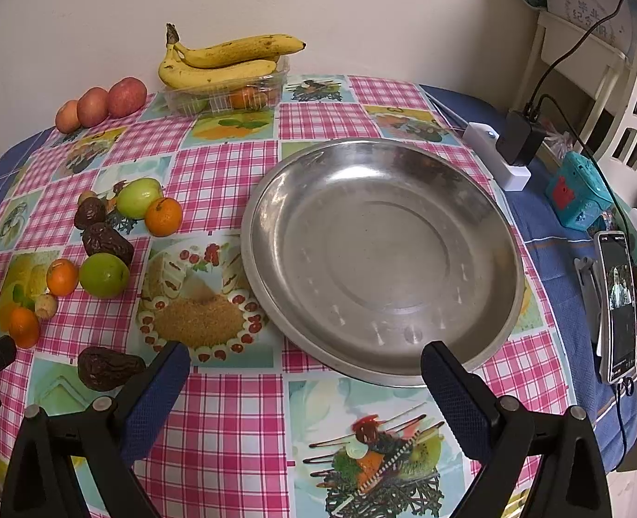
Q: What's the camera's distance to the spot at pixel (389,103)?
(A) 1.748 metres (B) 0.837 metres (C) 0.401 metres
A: C
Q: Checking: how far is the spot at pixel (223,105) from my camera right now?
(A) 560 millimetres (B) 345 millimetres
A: B
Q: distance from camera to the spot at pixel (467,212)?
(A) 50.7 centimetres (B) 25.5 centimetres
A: B
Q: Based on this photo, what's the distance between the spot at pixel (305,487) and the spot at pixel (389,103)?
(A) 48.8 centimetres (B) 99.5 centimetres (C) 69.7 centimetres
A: A
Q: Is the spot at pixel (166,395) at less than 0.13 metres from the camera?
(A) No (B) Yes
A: B
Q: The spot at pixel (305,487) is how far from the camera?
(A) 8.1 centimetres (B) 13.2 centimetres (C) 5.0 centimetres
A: B
